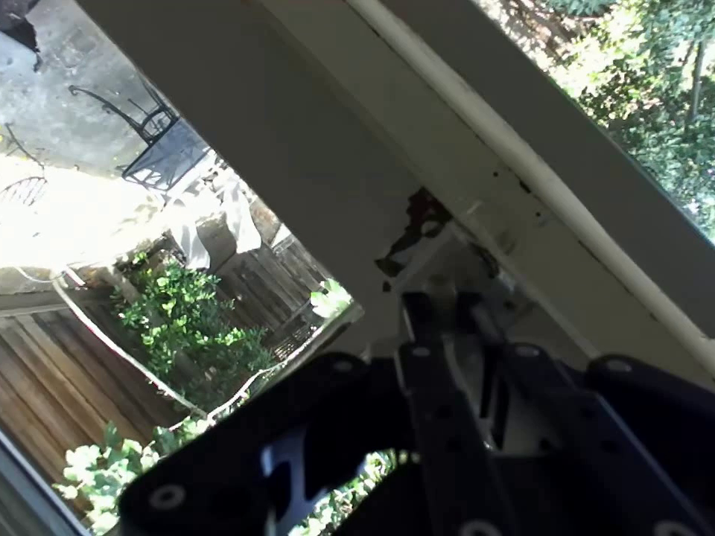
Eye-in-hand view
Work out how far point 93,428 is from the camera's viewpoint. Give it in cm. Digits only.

414.0

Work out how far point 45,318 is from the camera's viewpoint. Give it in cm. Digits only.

455.9

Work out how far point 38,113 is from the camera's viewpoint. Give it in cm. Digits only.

323.9

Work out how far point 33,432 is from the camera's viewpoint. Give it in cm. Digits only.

369.2

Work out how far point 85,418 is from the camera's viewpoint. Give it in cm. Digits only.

414.5

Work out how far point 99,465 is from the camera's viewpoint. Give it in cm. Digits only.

283.7

